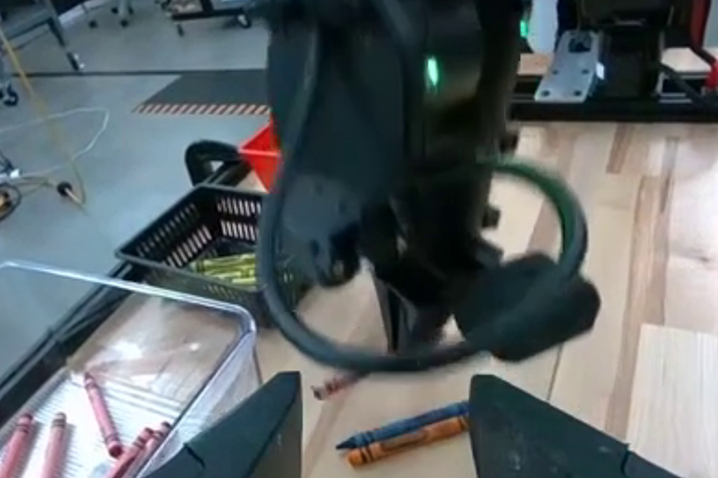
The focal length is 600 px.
**Question:** For alignment with the orange crayon seen at <445, 429>, what lateral step should the arm take? Measure in inches.
**Answer:** The TCP must translate sideways to align with the orange crayon seen at <445, 429>, by 2.2 inches to the right.

**Question:** how far do I still have to push forward to be even with the orange crayon seen at <445, 429>
Measure in inches.
**Answer:** Projected onto the approach axis, the distance from the fingertips to the orange crayon seen at <445, 429> comes to 8.2 inches.

